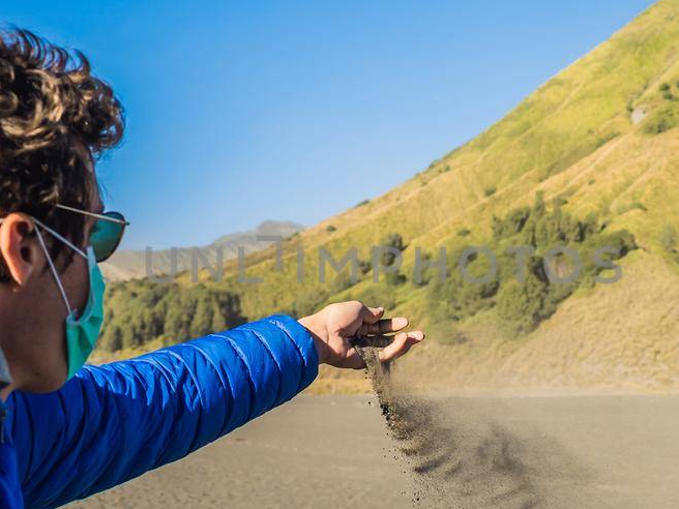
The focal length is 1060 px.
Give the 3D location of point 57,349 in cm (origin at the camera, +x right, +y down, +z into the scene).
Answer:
(-37, 12, 141)

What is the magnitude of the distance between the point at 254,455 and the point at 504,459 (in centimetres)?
1281

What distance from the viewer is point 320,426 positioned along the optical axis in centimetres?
2015

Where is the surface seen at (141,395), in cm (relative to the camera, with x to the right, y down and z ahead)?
(-41, 29, 220)

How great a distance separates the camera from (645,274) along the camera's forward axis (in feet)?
87.6

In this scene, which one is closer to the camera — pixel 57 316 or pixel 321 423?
pixel 57 316

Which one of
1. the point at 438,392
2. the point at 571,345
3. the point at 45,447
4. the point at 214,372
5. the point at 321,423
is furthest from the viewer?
the point at 571,345

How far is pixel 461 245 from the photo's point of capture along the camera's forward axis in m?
32.0

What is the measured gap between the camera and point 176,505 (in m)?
12.3

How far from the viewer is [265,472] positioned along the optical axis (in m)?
14.7

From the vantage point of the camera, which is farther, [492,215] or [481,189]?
[481,189]

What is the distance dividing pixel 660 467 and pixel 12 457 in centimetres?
1390

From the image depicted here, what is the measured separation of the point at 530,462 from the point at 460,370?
2.67 m

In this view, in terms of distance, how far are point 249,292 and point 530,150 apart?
20714mm

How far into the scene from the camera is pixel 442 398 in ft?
13.9

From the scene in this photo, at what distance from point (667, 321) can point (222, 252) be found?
20.8 m

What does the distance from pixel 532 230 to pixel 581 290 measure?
4.61m

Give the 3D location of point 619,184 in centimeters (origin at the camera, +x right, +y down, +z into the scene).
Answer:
(866, -216, 3255)

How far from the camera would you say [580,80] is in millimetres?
61871

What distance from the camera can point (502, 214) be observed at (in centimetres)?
3476

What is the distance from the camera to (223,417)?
2342 millimetres

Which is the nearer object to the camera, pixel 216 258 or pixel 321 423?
pixel 321 423

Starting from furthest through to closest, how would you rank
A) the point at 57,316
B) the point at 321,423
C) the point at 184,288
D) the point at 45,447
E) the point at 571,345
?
the point at 184,288, the point at 571,345, the point at 321,423, the point at 45,447, the point at 57,316
